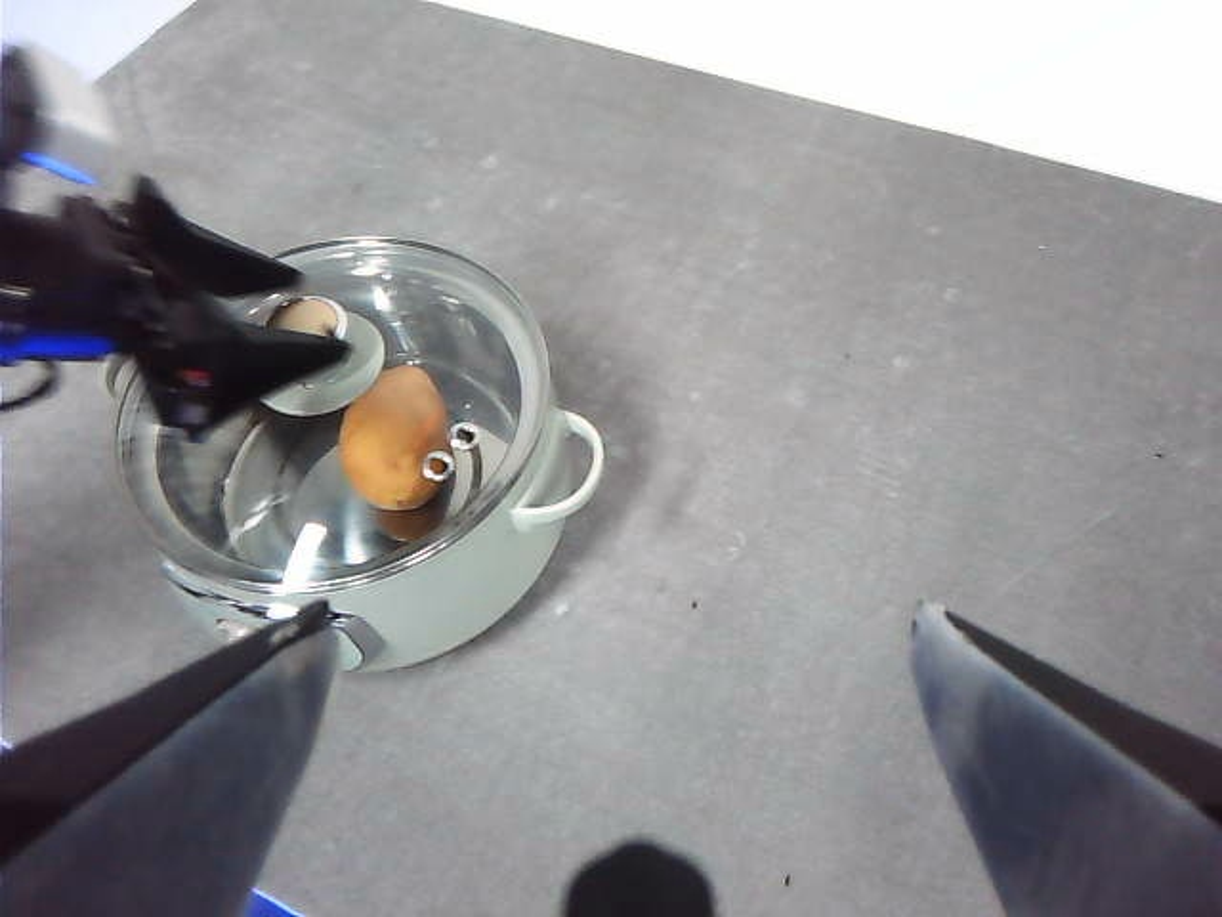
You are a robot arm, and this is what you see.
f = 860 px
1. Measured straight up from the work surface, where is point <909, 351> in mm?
0
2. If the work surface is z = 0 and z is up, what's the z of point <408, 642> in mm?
61
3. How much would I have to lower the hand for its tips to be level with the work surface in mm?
394
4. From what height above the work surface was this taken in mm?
521
